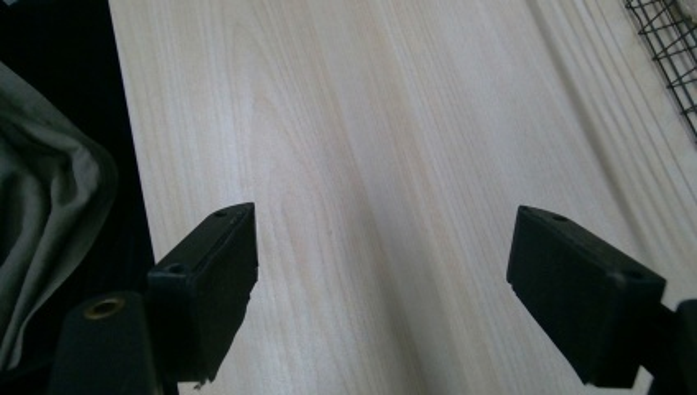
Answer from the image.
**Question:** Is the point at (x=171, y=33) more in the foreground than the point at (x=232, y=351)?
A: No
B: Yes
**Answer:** A

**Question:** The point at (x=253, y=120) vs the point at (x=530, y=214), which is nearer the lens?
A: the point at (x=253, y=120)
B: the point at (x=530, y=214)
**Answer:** B

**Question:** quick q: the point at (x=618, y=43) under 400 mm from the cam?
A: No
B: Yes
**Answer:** B

